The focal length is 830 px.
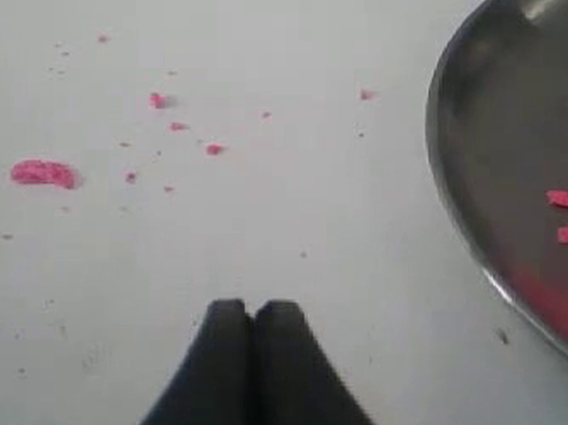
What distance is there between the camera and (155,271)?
29.3cm

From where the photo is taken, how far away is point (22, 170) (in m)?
0.33

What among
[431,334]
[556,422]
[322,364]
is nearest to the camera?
[322,364]

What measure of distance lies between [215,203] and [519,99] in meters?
0.13

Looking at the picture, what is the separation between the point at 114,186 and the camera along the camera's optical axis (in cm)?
32.1

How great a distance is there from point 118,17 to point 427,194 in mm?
179

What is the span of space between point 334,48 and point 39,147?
13.3cm

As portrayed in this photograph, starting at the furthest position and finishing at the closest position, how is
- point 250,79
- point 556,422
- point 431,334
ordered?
point 250,79
point 431,334
point 556,422

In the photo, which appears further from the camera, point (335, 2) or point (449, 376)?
point (335, 2)

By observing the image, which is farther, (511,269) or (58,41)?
(58,41)

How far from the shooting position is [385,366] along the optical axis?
0.867 feet

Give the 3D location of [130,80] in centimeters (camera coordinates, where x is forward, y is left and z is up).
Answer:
(36.2, 6.8, 5.8)

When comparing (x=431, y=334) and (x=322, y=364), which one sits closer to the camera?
(x=322, y=364)

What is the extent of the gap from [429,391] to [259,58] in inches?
6.67

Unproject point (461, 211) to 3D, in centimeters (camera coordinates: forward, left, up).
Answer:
(28.5, -5.9, 0.1)

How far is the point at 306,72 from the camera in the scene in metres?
0.36

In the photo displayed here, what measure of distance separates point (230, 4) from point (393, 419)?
0.719ft

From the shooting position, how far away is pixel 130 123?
344 millimetres

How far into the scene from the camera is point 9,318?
0.935 feet

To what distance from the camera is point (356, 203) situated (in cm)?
30.7

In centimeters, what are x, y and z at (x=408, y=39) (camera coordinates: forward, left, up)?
(36.5, -5.5, 7.6)

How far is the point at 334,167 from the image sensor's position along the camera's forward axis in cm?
31.9

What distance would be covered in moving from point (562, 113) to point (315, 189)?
10.1cm
